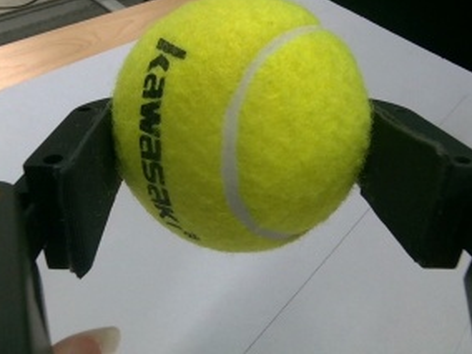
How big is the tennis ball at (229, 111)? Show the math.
True size ≈ 5.4 cm
Endpoints: (144, 36), (335, 206)
Size in pixels = √((335 − 144)² + (206 − 36)²) = 256 px
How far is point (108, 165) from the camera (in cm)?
9.1
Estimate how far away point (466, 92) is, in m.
0.43
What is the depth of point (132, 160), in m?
0.07
